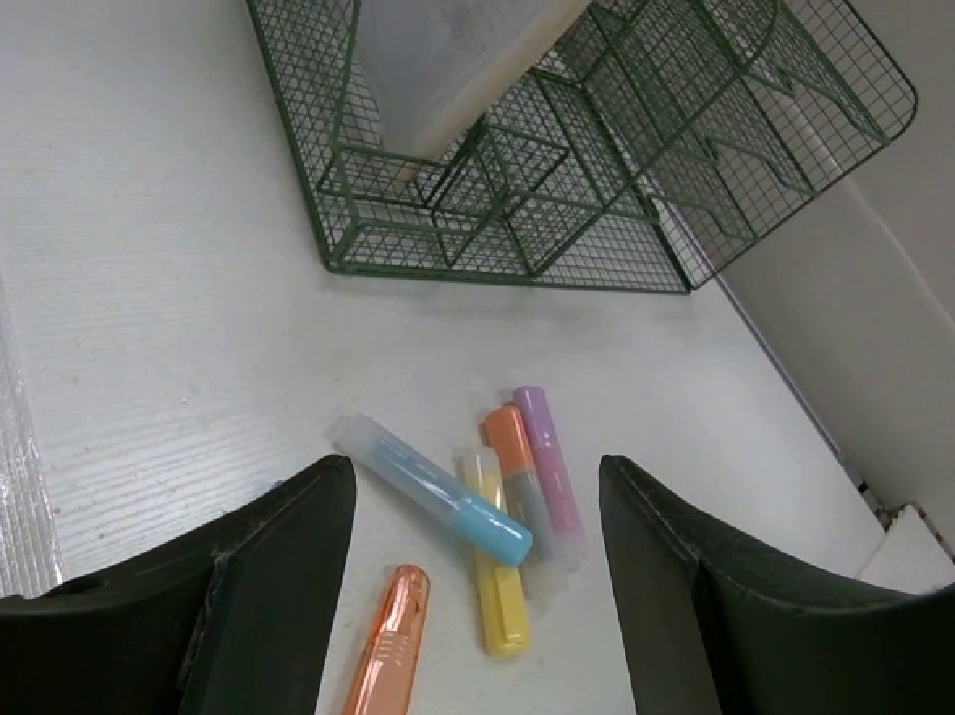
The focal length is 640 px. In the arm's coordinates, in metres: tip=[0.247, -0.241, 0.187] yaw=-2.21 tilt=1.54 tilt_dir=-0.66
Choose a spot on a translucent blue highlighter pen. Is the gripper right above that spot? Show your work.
Translucent blue highlighter pen: pixel (479, 521)
Where the gripper would land: (265, 649)
Error right in the image ≈ 0.089 m
Error up in the image ≈ 0.071 m
Image right, in the arm's axes = (cos(yaw), sin(yaw)) = (cos(-2.21), sin(-2.21)) = (-0.597, -0.803)
Image up, in the arm's axes = (-sin(yaw), cos(yaw)) = (0.803, -0.597)
Move = error right * image right + error up * image up = 0.089 * (-0.597, -0.803) + 0.071 * (0.803, -0.597) = (0.004, -0.114) m
New position = tip + move = (0.247, -0.241) + (0.004, -0.114) = (0.251, -0.355) m
Length of the move = sqrt(0.004^2 + (-0.114)^2) = 0.114 m
Lined up (within 0.02 m)? 0.114 >= 0.02, so no
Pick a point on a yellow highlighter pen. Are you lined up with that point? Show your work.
Yellow highlighter pen: pixel (504, 610)
Where the gripper would land: (265, 649)
Error right in the image ≈ 0.114 m
Error up in the image ≈ 0.033 m
Image right, in the arm's axes = (cos(yaw), sin(yaw)) = (cos(-2.21), sin(-2.21)) = (-0.597, -0.803)
Image up, in the arm's axes = (-sin(yaw), cos(yaw)) = (0.803, -0.597)
Move = error right * image right + error up * image up = 0.114 * (-0.597, -0.803) + 0.033 * (0.803, -0.597) = (-0.042, -0.111) m
New position = tip + move = (0.247, -0.241) + (-0.042, -0.111) = (0.205, -0.352) m
Length of the move = sqrt((-0.042)^2 + (-0.111)^2) = 0.119 m
Lined up (within 0.02 m)? 0.119 >= 0.02, so no
